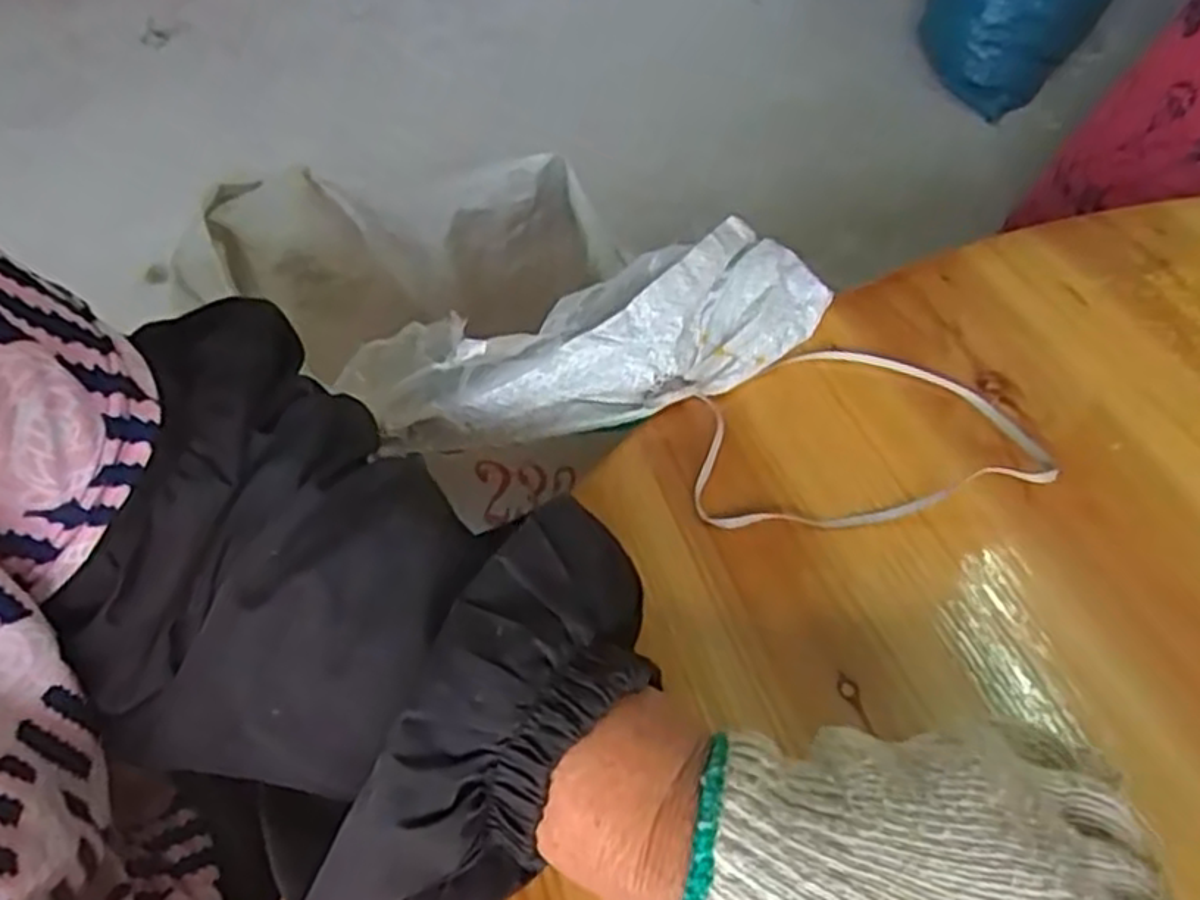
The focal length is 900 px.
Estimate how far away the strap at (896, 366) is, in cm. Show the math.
Edges: (698, 470), (1059, 470)
Physical span ≈ 16.0 cm
Span in pixels = 1059 − 698 = 361 px
Depth = focal length × physical span ÷ span in pixels = 900 × 16.0 ÷ 361 = 39.9 cm
